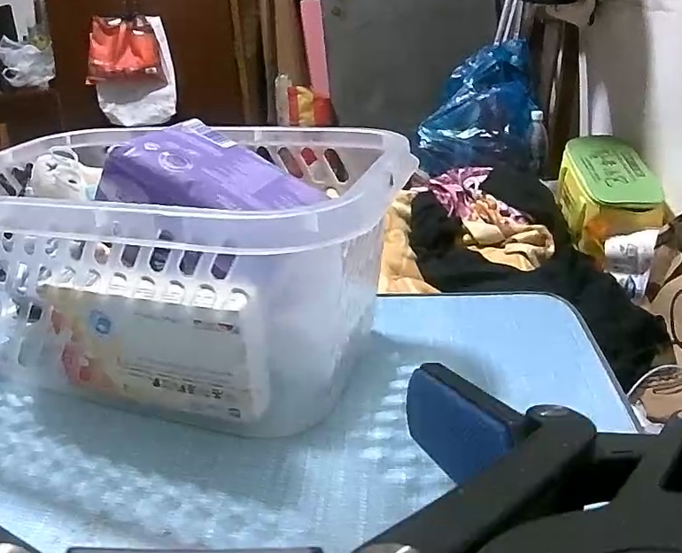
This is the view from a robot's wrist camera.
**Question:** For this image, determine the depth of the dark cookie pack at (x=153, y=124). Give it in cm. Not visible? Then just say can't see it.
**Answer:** can't see it

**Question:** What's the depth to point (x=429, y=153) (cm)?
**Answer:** 166.4 centimetres

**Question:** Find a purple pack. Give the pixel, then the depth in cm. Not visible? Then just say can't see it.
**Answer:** (x=208, y=173), 36.6 centimetres

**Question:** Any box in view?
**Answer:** yes

